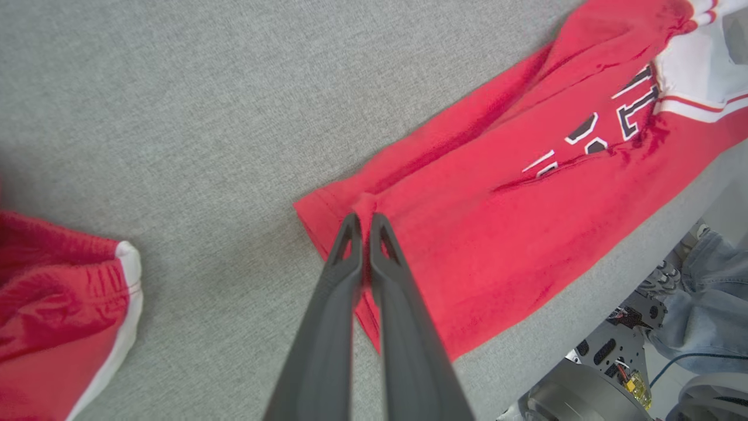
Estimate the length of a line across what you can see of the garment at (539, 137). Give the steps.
Physical span ≈ 14.9 cm
Opposite edges: (497, 76), (613, 245)
Span in pixels = √((613 − 497)² + (245 − 76)²) = 205 px
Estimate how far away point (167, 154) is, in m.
0.153
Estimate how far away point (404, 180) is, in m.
0.164
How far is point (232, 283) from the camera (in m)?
0.159
